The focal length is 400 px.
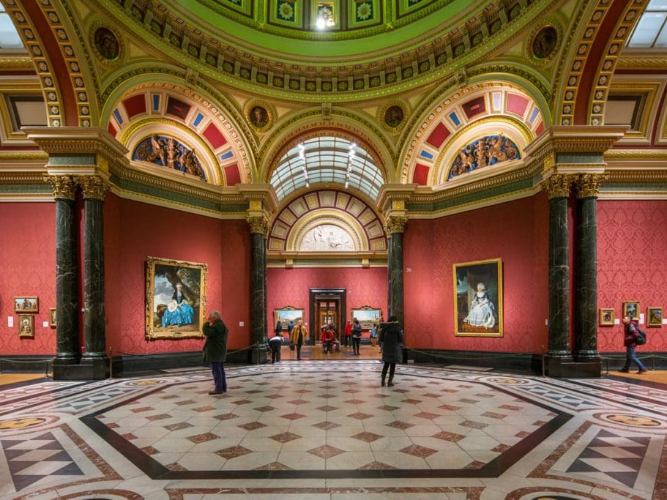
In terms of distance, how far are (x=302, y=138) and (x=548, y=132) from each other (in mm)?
9301

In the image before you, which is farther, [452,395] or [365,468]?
[452,395]

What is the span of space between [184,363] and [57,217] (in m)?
6.27

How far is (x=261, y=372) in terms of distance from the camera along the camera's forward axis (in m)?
12.9

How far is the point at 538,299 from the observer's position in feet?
42.2

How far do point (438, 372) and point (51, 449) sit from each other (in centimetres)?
1057

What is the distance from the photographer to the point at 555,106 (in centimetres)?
1187

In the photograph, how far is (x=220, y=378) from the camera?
359 inches

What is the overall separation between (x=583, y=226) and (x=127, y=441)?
483 inches

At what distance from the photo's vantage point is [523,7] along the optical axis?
40.0 ft

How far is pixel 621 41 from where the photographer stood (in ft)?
35.8

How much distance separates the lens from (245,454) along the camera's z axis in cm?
520

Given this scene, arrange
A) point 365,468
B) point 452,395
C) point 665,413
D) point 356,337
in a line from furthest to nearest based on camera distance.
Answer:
point 356,337 > point 452,395 > point 665,413 > point 365,468

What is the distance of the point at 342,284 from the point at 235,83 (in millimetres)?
16756

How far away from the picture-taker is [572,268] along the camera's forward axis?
1184 cm

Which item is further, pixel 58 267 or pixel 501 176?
pixel 501 176

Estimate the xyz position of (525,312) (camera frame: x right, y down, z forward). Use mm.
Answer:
(6294, 2068, 13380)

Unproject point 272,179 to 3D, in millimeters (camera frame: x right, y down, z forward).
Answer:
(-3979, -4591, 26190)

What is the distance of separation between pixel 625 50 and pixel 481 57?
13.3 feet

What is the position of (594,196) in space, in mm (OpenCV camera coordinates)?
(7472, -1534, 11737)

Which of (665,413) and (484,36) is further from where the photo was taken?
(484,36)

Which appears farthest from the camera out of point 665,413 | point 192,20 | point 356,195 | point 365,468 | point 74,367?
point 356,195

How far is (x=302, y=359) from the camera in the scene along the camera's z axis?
56.3ft
